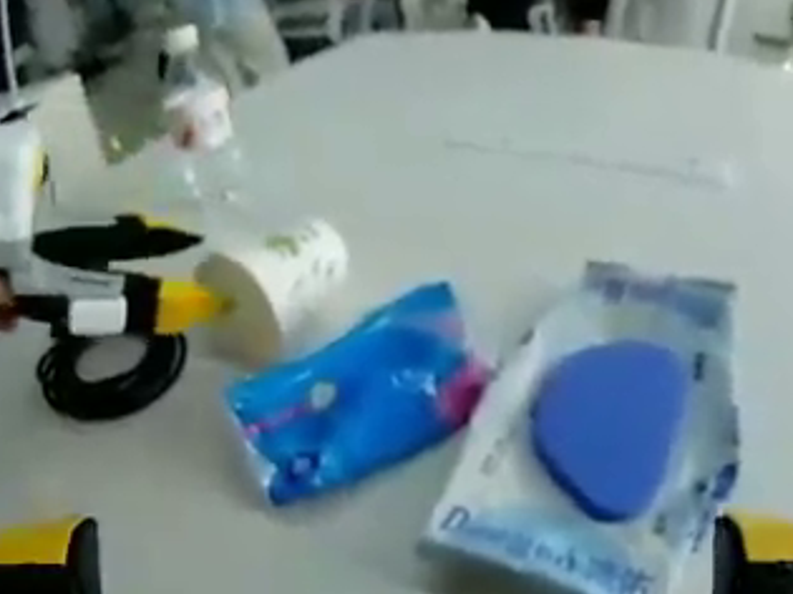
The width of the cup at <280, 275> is 77 millimetres.
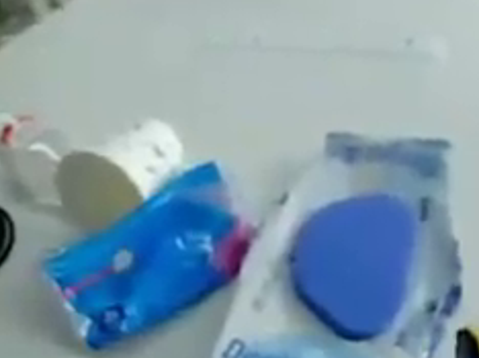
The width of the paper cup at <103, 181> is 45 millimetres.
